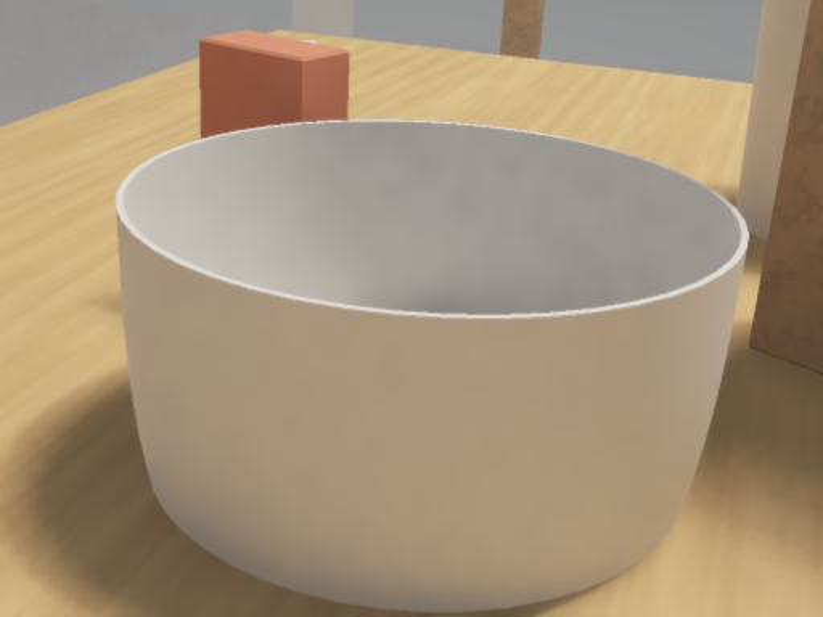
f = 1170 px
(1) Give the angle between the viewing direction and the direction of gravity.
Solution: About 67°
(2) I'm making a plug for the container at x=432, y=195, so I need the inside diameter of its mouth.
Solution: About 4.9 inches
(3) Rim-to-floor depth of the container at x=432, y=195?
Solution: About 2.0 inches
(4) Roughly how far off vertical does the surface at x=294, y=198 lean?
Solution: About 1°
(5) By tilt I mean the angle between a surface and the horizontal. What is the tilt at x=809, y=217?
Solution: About 90°
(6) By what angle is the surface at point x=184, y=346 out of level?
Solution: About 89°
